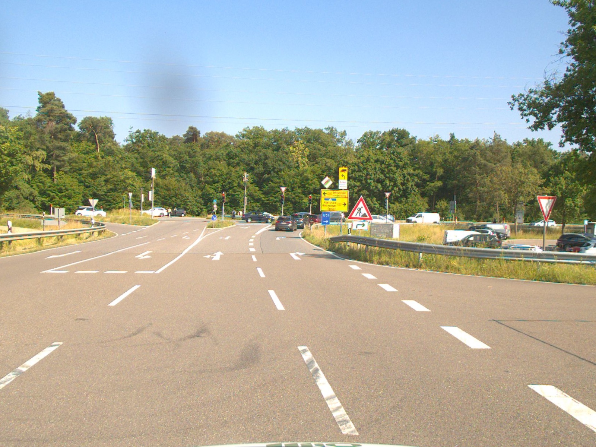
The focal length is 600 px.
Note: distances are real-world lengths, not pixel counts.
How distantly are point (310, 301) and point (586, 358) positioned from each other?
535 cm

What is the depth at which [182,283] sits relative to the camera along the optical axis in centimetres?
1400

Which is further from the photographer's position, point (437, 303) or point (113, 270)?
point (113, 270)

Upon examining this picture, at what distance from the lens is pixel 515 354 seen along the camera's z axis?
23.2 feet

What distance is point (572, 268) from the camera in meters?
16.6

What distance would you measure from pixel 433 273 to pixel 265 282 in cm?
555

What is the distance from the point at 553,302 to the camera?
11797 millimetres

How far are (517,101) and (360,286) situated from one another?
10.7 m

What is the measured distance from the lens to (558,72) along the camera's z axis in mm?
18152

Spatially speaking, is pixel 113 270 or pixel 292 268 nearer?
pixel 113 270

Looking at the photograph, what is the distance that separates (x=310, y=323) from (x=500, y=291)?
20.3 ft

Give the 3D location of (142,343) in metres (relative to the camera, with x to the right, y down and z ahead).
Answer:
(-1.89, 1.39, 7.28)

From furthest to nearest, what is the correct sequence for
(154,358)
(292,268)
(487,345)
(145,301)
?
(292,268)
(145,301)
(487,345)
(154,358)

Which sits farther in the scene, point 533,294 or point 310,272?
point 310,272

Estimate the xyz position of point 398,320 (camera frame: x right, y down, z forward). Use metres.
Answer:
(1.53, 1.42, 9.26)

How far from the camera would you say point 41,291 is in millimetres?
12285

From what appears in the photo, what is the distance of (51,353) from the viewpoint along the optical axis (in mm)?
6720

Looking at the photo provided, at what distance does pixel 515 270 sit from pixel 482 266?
3.23 feet

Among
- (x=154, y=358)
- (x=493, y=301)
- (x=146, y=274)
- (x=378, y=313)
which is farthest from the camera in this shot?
(x=146, y=274)

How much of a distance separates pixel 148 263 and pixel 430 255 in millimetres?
9427

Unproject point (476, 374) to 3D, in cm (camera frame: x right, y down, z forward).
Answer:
(179, 145, 611)

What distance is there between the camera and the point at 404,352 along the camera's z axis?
7.07m

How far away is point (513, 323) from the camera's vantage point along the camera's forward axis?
30.3ft
